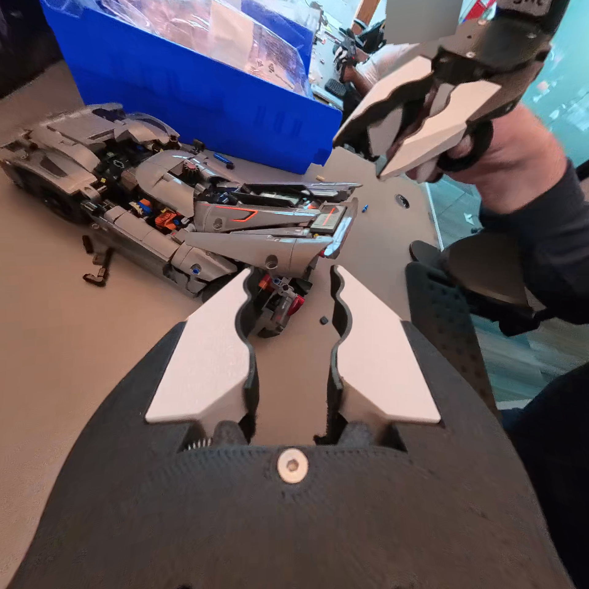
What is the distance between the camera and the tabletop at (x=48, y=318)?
roughly 0.182 m
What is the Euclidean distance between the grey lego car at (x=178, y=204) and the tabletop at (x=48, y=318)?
roughly 0.128 m
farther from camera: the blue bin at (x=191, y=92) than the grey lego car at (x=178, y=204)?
yes
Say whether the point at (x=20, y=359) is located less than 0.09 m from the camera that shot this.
no
